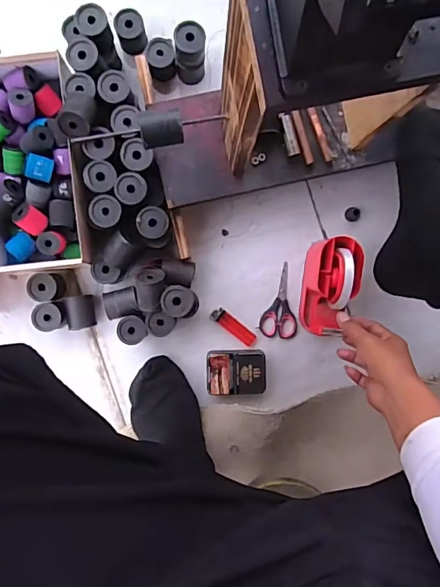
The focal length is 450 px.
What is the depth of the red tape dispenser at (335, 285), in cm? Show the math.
Edge pixels: (339, 236), (326, 335)
Real span ≈ 15.0 cm
Span in the image = √((339 − 326)² + (335 − 236)²) = 100 px
Distance from the camera = focal length × real span ÷ span in the image = 450 × 15.0 ÷ 100 = 67.5 cm
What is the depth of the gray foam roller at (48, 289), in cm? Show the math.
Edge pixels: (26, 287), (65, 287)
Real span ≈ 6.0 cm
Span in the image = 65 − 26 = 39 px
Distance from the camera = focal length × real span ÷ span in the image = 450 × 6.0 ÷ 39 = 69.2 cm
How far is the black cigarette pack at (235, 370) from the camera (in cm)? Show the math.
Edge pixels: (206, 372), (266, 372)
Real span ≈ 9.4 cm
Span in the image = 266 − 206 = 60 px
Distance from the camera = focal length × real span ÷ span in the image = 450 × 9.4 ÷ 60 = 70.5 cm
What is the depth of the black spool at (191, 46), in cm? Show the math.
Edge pixels: (189, 20), (189, 65)
Real span ≈ 6.3 cm
Span in the image = 65 − 20 = 45 px
Distance from the camera = focal length × real span ÷ span in the image = 450 × 6.3 ÷ 45 = 63.0 cm
